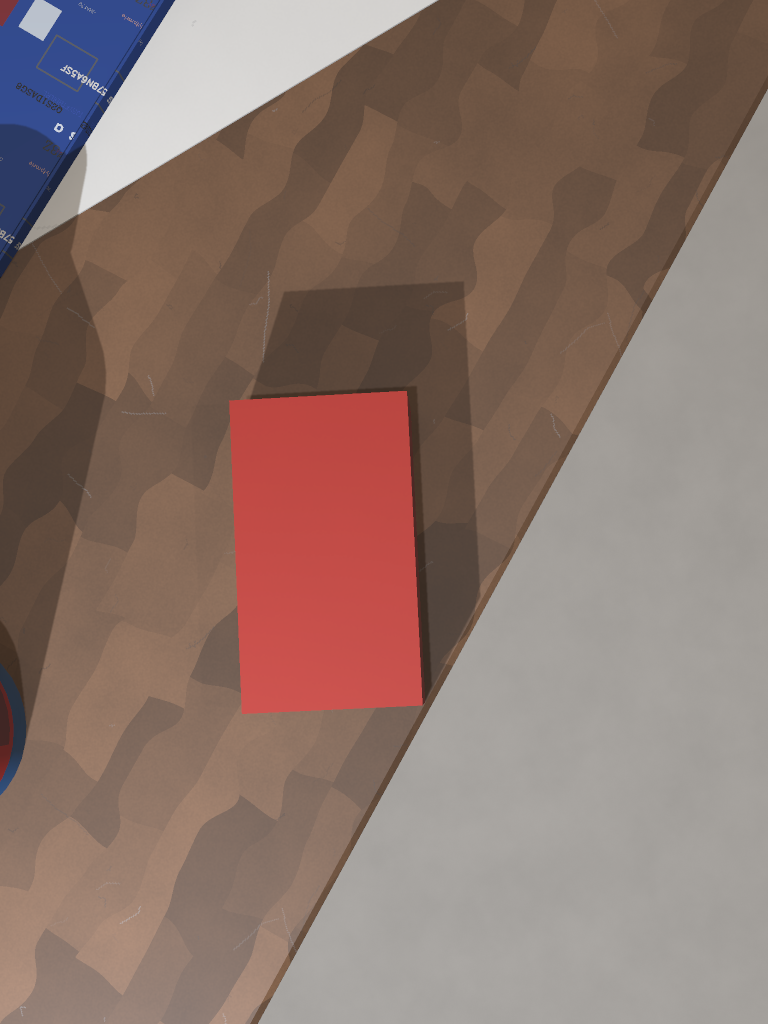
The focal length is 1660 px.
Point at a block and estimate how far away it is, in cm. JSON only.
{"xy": [326, 553], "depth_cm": 48.4}
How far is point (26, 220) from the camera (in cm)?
52.3
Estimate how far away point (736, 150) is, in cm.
145.7
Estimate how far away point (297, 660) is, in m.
0.482
